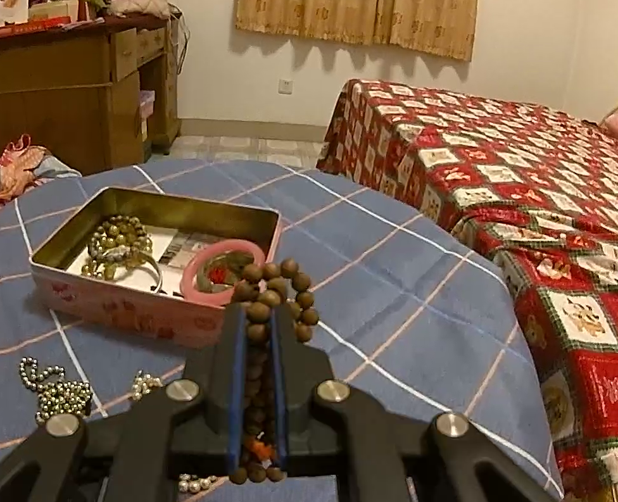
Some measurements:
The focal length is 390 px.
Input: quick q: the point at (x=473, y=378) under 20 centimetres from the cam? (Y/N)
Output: N.
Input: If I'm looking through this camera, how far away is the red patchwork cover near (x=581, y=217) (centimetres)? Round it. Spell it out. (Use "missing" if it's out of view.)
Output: Fifty-four centimetres.
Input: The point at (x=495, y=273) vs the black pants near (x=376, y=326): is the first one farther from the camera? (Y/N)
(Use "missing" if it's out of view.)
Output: missing
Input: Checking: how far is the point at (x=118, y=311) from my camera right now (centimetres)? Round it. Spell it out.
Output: Twenty-seven centimetres.
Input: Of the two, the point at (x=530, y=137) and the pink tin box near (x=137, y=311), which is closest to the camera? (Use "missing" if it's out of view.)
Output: The pink tin box near (x=137, y=311).
